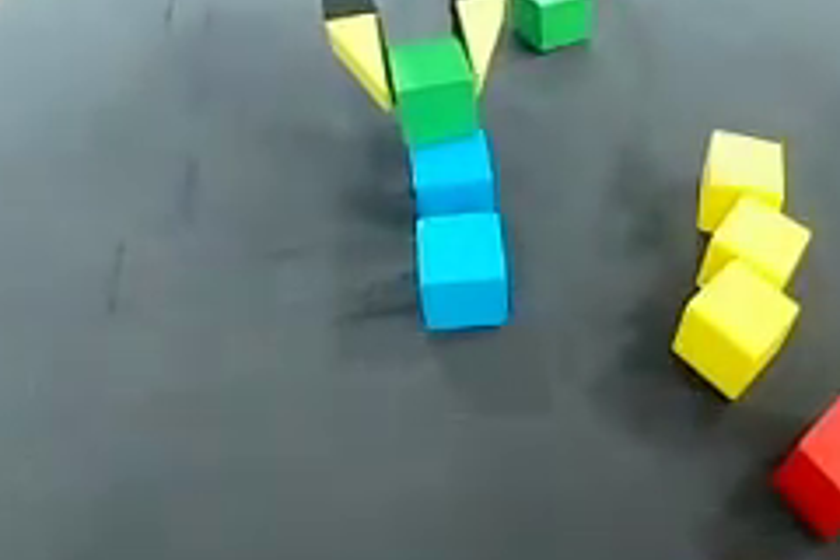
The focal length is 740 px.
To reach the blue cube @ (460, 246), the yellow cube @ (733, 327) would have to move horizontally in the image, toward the left.
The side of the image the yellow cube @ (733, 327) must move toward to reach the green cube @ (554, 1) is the left.
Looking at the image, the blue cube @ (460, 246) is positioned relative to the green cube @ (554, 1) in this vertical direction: down.
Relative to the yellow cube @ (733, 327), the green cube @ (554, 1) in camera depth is farther.
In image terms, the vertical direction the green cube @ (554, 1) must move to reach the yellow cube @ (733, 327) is down.
